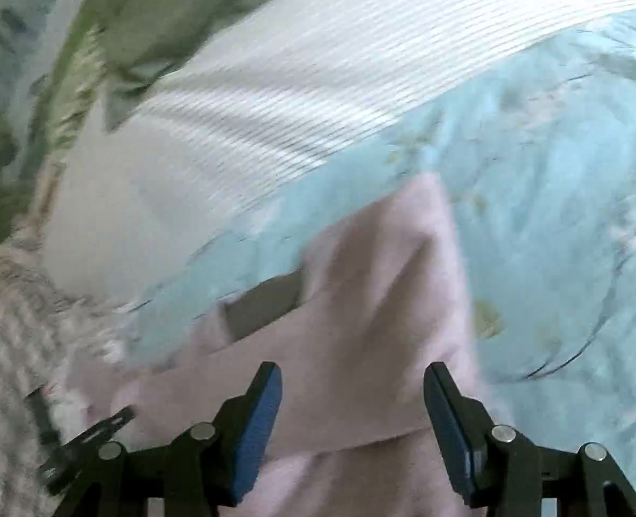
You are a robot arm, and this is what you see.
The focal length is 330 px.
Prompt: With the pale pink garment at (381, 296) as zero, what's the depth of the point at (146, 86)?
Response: 11.2 centimeters.

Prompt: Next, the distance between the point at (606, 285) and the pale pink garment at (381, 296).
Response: 17.0 centimeters.

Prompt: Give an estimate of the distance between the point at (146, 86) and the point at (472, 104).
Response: 42.4 centimeters.

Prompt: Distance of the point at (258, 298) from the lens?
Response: 40.1 centimeters.

